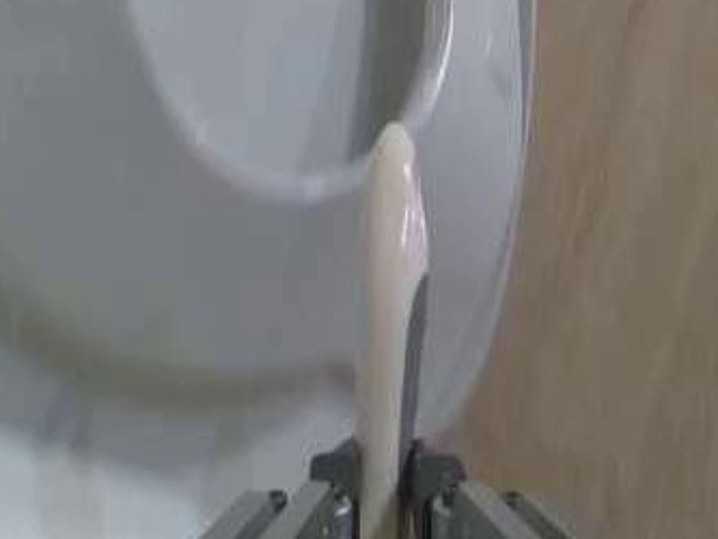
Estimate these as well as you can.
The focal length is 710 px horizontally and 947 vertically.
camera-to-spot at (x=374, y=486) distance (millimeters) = 183
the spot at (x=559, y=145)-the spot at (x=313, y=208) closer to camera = spot at (x=313, y=208)
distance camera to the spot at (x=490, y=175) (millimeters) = 394
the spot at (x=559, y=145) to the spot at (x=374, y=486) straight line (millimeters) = 664
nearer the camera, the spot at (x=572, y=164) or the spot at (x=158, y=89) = spot at (x=158, y=89)
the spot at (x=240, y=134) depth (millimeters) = 370
